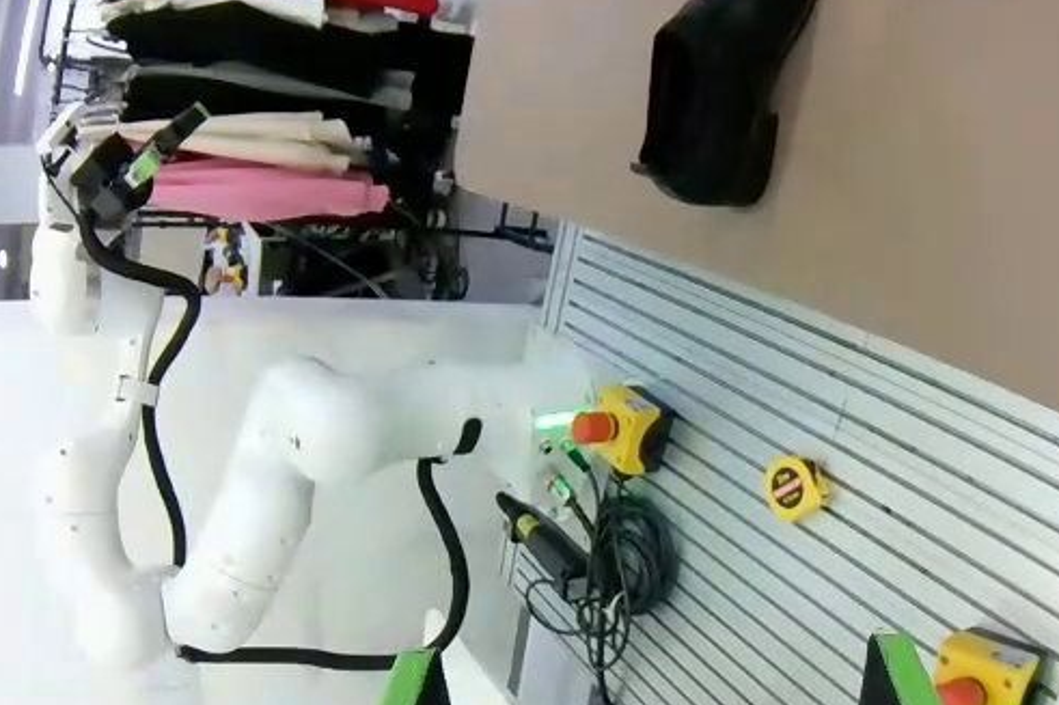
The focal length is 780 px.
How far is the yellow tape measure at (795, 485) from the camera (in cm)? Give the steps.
Physical span ≈ 6.1 cm
Opposite edges: (781, 457), (810, 514)
Span in pixels = √((810 − 781)² + (514 − 457)²) = 64 px
Depth = focal length × physical span ÷ span in pixels = 780 × 6.1 ÷ 64 = 74.3 cm
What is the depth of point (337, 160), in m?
1.675
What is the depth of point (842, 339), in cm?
69.5
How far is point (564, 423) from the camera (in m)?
0.942
